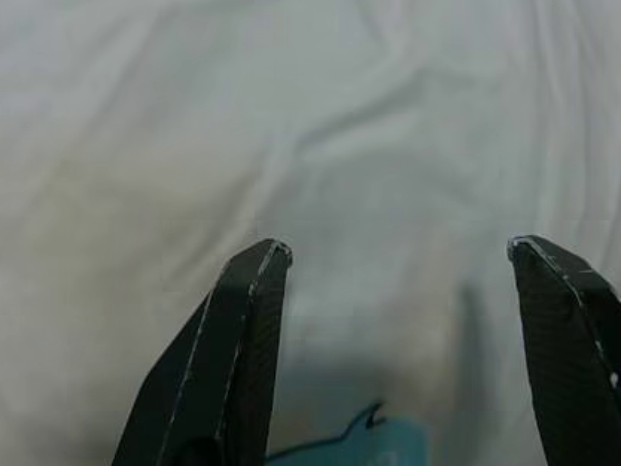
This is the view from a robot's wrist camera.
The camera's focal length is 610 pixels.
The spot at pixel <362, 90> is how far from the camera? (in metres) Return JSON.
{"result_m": 0.143}
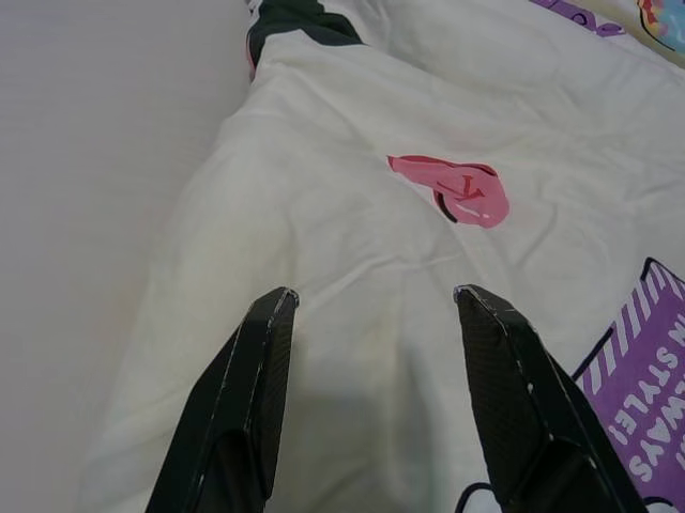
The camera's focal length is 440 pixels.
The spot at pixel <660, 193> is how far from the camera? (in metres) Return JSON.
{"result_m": 0.250}
